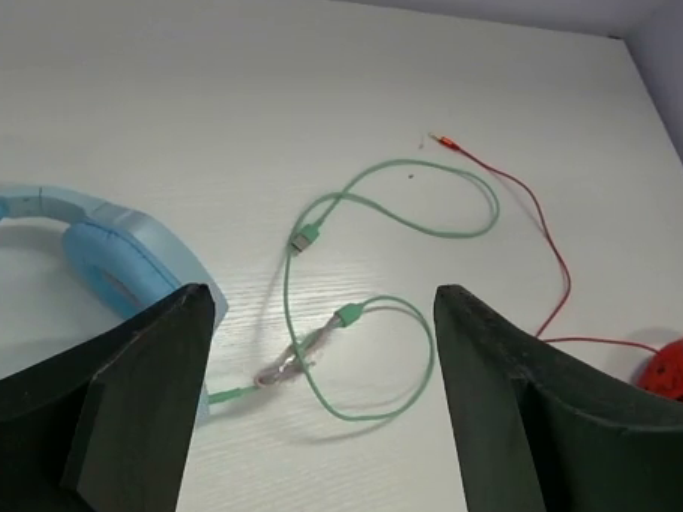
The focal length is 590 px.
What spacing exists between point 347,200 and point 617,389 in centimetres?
48.1

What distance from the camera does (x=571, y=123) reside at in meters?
0.75

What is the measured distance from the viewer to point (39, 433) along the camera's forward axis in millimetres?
68

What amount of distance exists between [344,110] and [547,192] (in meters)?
0.26

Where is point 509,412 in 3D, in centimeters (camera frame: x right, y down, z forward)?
(2.4, 2.2, 8.3)

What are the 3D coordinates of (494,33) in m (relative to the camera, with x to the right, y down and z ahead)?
(0.200, -0.290, 0.750)

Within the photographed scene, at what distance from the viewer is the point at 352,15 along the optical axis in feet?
2.14

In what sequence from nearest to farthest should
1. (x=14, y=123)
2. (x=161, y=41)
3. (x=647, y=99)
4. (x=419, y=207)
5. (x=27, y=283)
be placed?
(x=27, y=283) → (x=14, y=123) → (x=161, y=41) → (x=419, y=207) → (x=647, y=99)

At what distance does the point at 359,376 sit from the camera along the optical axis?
1.633 feet

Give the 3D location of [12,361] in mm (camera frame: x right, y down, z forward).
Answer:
(-221, 70, 395)

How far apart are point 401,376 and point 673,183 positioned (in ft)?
1.73

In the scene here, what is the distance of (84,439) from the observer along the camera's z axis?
7.9 cm

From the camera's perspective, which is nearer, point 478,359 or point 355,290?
point 478,359

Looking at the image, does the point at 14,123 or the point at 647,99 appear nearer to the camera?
the point at 14,123

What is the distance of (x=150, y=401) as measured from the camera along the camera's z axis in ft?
0.34

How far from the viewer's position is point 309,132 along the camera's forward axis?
0.57m

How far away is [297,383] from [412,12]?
470 mm

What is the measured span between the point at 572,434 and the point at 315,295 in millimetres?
449

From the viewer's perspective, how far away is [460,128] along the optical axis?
0.66m

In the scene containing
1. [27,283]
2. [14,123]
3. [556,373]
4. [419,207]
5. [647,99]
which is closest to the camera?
[556,373]

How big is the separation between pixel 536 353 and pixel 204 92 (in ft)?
1.62

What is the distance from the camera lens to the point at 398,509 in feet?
1.54

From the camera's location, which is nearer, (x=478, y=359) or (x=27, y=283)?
(x=478, y=359)
